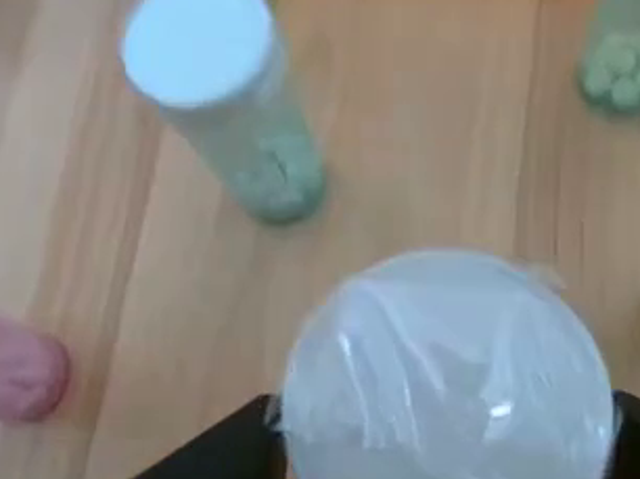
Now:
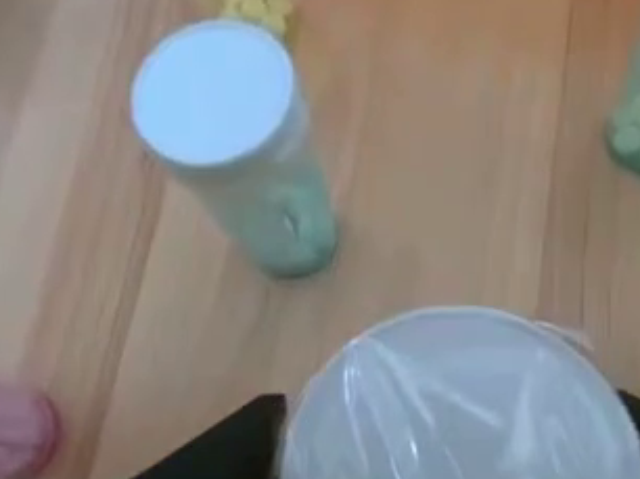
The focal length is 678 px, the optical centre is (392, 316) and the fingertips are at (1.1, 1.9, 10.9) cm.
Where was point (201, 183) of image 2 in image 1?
[191, 126]
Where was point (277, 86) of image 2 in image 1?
[256, 31]
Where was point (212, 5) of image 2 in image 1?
out of view
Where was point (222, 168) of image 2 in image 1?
[209, 110]
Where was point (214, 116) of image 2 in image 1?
[199, 58]
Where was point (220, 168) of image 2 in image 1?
[207, 111]
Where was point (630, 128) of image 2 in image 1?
[600, 71]
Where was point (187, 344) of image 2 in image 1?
[186, 287]
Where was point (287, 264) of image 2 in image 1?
[277, 210]
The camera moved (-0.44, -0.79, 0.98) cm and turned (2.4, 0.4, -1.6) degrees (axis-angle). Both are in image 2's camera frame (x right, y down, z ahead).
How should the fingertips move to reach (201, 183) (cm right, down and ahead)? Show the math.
Match in image 1: (191, 126)
Lens distortion: small
Without the rotation = (191, 126) rotated by (-2.4, -0.4, 1.6) degrees = (193, 150)
Shift in y = 150 − 183 = -33 px
Pixels from centre = 150 − 316 = -166 px
Depth = (focal length × move down − pixels from centre × move ahead) / shift = (678 × (-0.79) − (-166) × 0.98) / (-33) = (-535.62 − (-162.68)) / (-33) = -372.94 / (-33) = 11.3 cm
Right of the camera = (x − centre x) × depth / focal length = (201 − 392) × 11.3 / 678 = -3.2 cm
Down from the camera = (y − centre y) × depth / focal length = (183 − 316) × 11.3 / 678 = -2.2 cm
From the fingertips = (right, down, depth) − fingertips = (-3.2, -2.2, 11.3) − (1.1, 1.9, 10.9) = (-4.3, -4.1, 0.4) cm
Between the fingers? no
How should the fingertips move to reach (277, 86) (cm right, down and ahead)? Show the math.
Match in image 1: (256, 31)
Lens distortion: small
Without the rotation = (256, 31) rotated by (-2.4, -0.4, 1.6) degrees = (261, 60)
Shift in y = 60 − 86 = -26 px
Pixels from centre = 60 − 316 = -256 px
Depth = (focal length × move down − pixels from centre × move ahead) / shift = (678 × (-0.79) − (-256) × 0.98) / (-26) = (-535.62 − (-250.88)) / (-26) = -284.74 / (-26) = 11.0 cm
Right of the camera = (x − centre x) × depth / focal length = (277 − 392) × 11.0 / 678 = -1.9 cm
Down from the camera = (y − centre y) × depth / focal length = (86 − 316) × 11.0 / 678 = -3.7 cm
From the fingertips = (right, down, depth) − fingertips = (-1.9, -3.7, 11.0) − (1.1, 1.9, 10.9) = (-3.0, -5.6, 0.1) cm
Between the fingers? no
